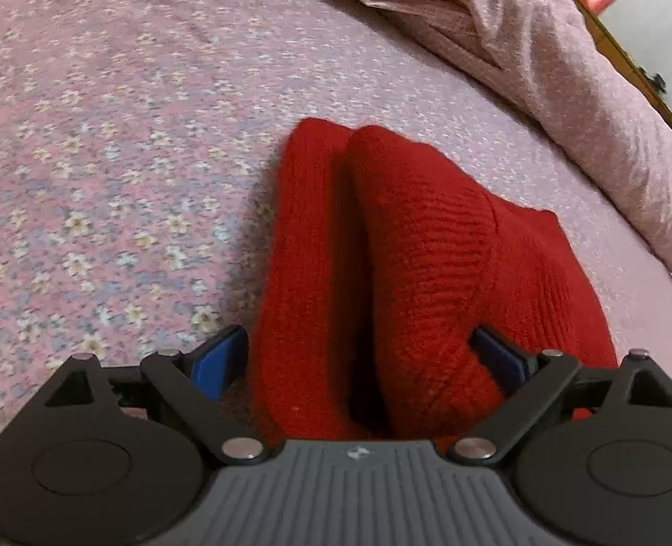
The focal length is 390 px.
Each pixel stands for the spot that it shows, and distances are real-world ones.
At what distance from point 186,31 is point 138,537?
29.6 cm

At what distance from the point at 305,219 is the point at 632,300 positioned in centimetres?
55.1

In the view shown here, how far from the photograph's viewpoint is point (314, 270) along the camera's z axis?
0.493ft

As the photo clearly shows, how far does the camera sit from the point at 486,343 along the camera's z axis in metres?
0.118

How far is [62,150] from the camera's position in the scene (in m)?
0.152

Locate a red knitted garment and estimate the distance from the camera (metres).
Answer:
[414,267], 0.135 metres

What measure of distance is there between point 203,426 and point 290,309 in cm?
7.3

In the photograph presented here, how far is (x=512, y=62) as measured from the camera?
415 millimetres

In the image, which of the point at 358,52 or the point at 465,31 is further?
the point at 465,31

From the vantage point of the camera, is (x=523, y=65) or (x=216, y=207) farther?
(x=523, y=65)

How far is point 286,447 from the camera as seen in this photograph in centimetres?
6.4

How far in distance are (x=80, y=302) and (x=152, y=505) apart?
0.379 ft

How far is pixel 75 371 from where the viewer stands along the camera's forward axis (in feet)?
0.270

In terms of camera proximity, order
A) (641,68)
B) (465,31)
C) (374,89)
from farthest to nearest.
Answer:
(641,68) > (465,31) > (374,89)

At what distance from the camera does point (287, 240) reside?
0.156 meters

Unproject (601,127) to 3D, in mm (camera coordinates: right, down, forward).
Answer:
(401, -213, 469)

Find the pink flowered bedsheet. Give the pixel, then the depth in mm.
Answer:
[97,119], 169 mm

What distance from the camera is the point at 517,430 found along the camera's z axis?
65 millimetres

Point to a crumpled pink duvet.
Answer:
(519, 25)

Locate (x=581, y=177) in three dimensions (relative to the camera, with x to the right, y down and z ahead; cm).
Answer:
(40.4, -15.2, 54.8)
